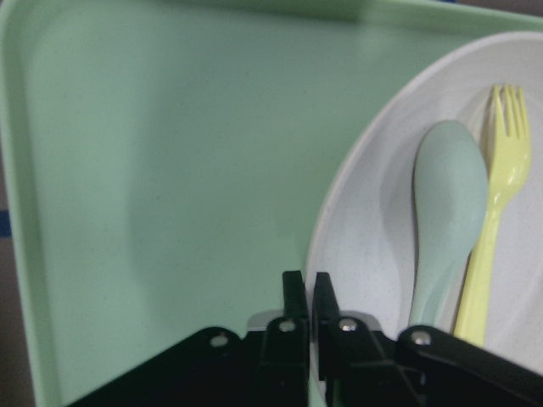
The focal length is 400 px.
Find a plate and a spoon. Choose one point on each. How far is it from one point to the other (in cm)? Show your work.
Plate: at (365, 237), depth ≈ 19.5 cm
Spoon: at (450, 178), depth ≈ 19.0 cm
Difference across the image ≈ 4.9 cm
Depth difference = 19.5 − 19.0 = 0.5 cm
Total distance = √(difference across the image² + depth difference²) = √(4.9² + 0.5²) = 4.9 cm
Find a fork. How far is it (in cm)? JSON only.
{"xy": [510, 158], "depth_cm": 21.3}
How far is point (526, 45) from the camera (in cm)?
17.9
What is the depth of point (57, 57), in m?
0.144
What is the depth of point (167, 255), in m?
0.172
